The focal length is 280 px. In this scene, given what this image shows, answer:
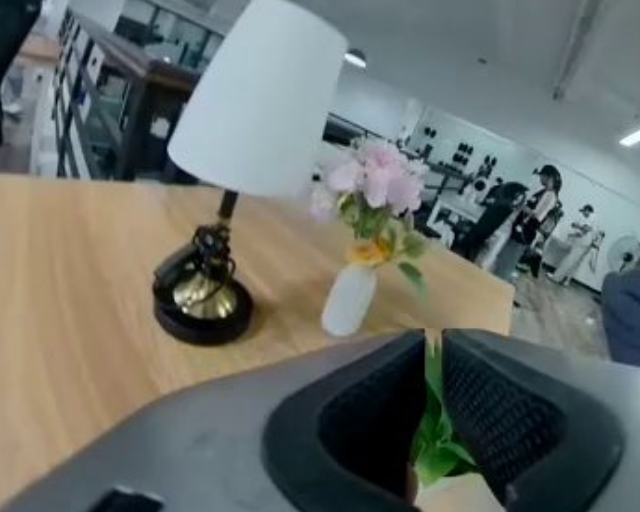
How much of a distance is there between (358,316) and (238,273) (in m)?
0.212

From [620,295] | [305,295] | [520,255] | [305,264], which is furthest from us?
[520,255]

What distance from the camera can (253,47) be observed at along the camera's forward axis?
0.211 meters

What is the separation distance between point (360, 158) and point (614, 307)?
29.1 cm

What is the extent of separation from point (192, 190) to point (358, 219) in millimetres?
518

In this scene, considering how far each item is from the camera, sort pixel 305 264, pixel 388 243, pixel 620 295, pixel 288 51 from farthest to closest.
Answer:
pixel 305 264
pixel 388 243
pixel 288 51
pixel 620 295

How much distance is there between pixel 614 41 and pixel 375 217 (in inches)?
153.39

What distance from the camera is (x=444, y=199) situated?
2.486 m

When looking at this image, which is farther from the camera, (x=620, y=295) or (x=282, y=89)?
(x=282, y=89)

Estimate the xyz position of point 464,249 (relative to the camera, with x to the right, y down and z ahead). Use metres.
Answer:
(0.890, -0.015, 1.609)

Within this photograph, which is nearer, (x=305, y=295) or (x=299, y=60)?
(x=299, y=60)

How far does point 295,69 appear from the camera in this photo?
22.2 centimetres

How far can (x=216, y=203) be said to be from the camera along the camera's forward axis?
2.245 ft

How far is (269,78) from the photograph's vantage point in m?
0.220

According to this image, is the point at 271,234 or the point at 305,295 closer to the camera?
the point at 305,295

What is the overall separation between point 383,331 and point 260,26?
0.459 metres

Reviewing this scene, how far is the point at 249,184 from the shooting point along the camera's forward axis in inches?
9.91

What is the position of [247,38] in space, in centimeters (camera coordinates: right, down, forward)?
(-7.8, -18.1, 21.0)

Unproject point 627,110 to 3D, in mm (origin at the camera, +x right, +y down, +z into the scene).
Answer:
(4585, -2116, 2141)

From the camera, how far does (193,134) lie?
241mm

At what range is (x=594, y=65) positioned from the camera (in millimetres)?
1895

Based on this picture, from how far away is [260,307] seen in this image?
449mm

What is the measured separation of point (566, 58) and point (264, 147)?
4.457 m
